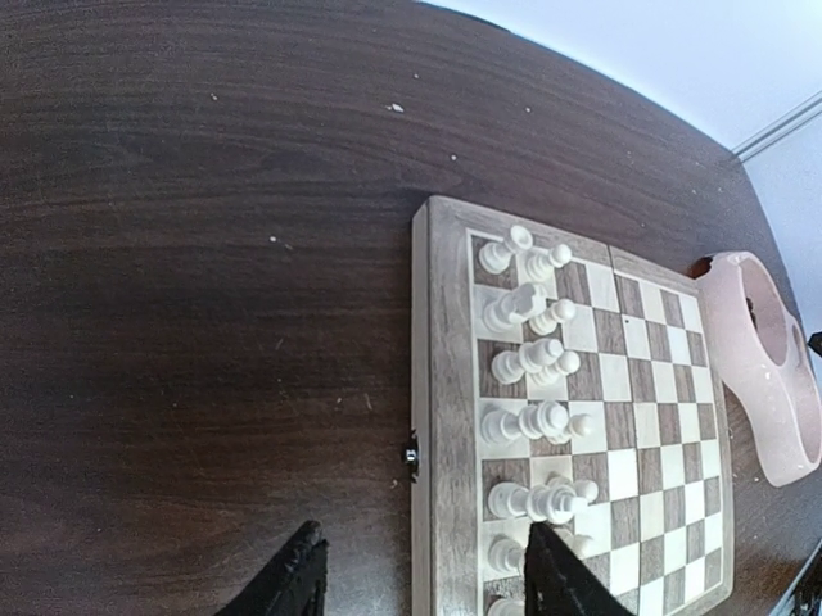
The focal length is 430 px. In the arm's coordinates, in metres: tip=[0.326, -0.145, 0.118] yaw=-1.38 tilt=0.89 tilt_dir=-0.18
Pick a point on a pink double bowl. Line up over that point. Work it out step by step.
Pink double bowl: at (760, 359)
Going straight down, the gripper lands at: (330, 514)
Offset right in the picture ≈ 0.382 m
Offset up in the picture ≈ 0.106 m
Picture right, in the arm's axes = (cos(yaw), sin(yaw)) = (cos(-1.38), sin(-1.38)) = (0.190, -0.982)
Picture up, in the arm's axes = (-sin(yaw), cos(yaw)) = (0.982, 0.190)
Move = offset right * picture right + offset up * picture up = 0.382 * (0.190, -0.982) + 0.106 * (0.982, 0.190) = (0.177, -0.355) m
New position = tip + move = (0.326, -0.145) + (0.177, -0.355) = (0.503, -0.500) m
Distance to move = sqrt(0.177^2 + (-0.355)^2) = 0.397 m
Already lined up (within 0.02 m)? 0.397 >= 0.02, so no
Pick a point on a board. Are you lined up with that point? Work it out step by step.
Board: at (655, 454)
Going straight down, the gripper lands at: (330, 514)
Offset right in the picture ≈ 0.208 m
Offset up in the picture ≈ 0.027 m
Picture right, in the arm's axes = (cos(yaw), sin(yaw)) = (cos(-1.38), sin(-1.38)) = (0.190, -0.982)
Picture up, in the arm's axes = (-sin(yaw), cos(yaw)) = (0.982, 0.190)
Move = offset right * picture right + offset up * picture up = 0.208 * (0.190, -0.982) + 0.027 * (0.982, 0.190) = (0.066, -0.199) m
New position = tip + move = (0.326, -0.145) + (0.066, -0.199) = (0.392, -0.344) m
Distance to move = sqrt(0.066^2 + (-0.199)^2) = 0.210 m
Lined up (within 0.02 m)? 0.210 >= 0.02, so no
